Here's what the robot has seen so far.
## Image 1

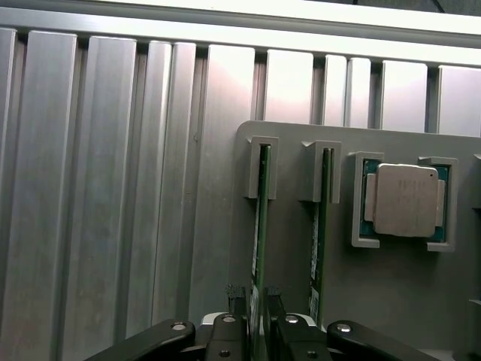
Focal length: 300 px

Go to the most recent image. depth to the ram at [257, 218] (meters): 0.178
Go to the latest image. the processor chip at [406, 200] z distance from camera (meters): 0.176
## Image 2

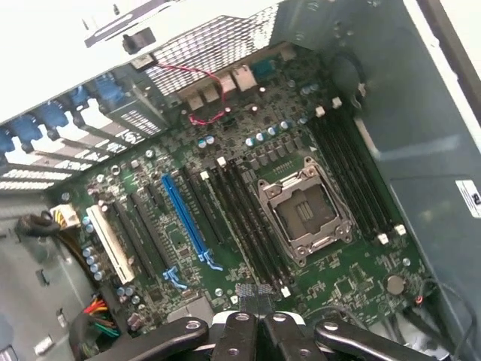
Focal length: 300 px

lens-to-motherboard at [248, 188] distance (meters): 0.318
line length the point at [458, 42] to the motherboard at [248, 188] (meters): 0.208
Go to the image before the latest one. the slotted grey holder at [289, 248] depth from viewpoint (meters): 0.188
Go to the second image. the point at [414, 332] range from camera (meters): 0.335
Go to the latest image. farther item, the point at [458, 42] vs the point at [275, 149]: point at [275, 149]
